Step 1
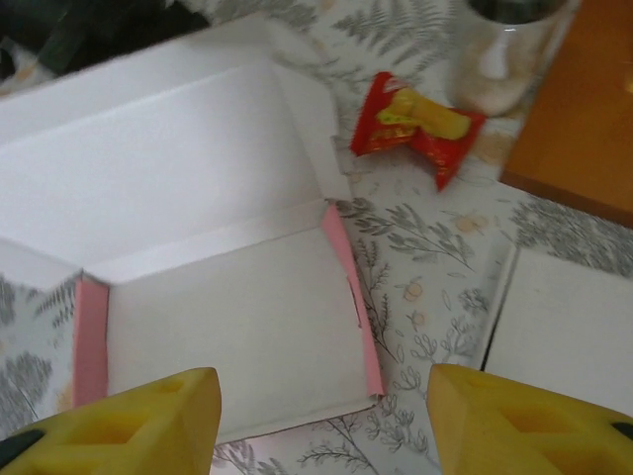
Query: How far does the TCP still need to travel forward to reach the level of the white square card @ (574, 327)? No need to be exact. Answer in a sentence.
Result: The forward distance from the fingertips along the approach axis to the white square card @ (574, 327) is 0.10 meters.
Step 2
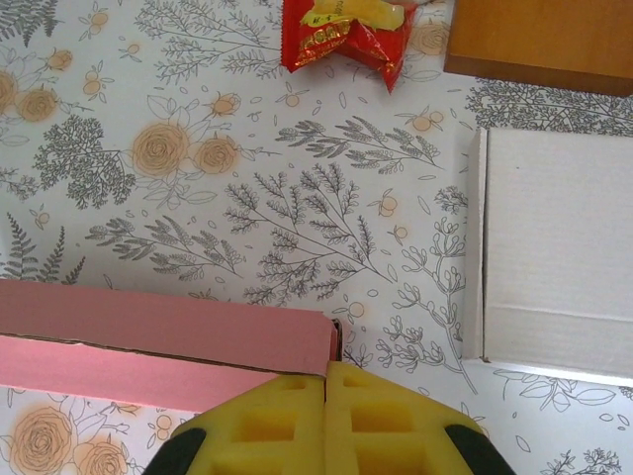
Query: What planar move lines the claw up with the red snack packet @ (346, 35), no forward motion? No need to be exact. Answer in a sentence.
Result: Aiming the tool tip at the red snack packet @ (346, 35) without moving forward requires 0.02 meters to the right and 0.08 meters up.
